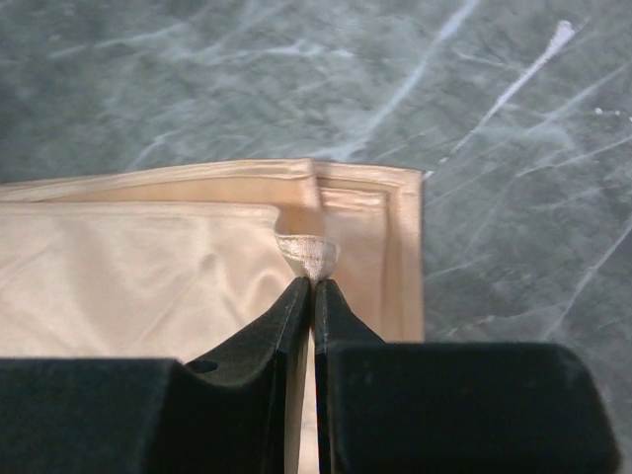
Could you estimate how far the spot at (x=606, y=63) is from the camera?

6.6 in

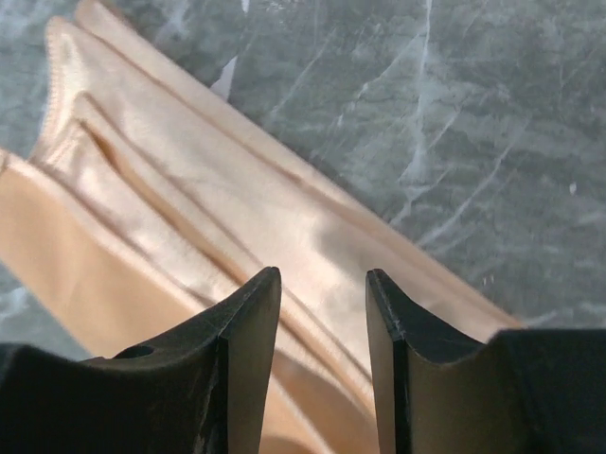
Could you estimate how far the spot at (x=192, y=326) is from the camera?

3.7 in

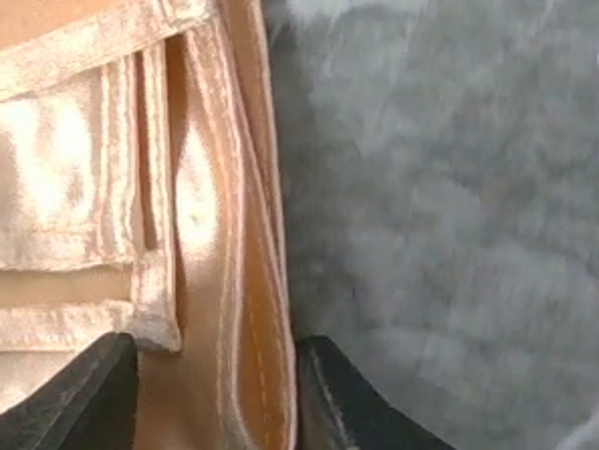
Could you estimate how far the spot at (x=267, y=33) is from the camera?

5.9 in

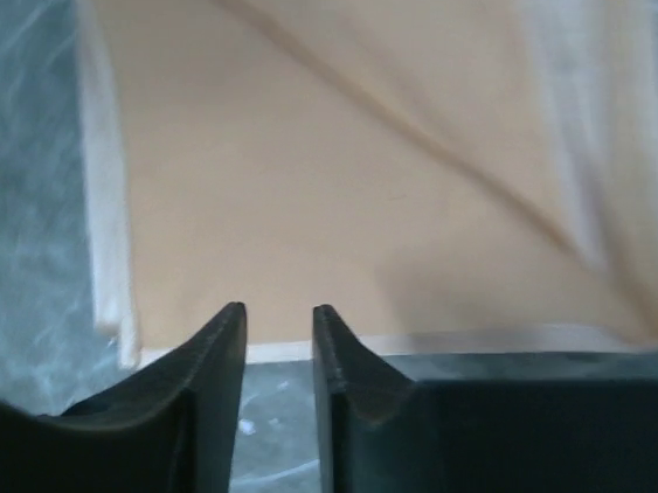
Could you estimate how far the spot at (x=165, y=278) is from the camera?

10.0 in

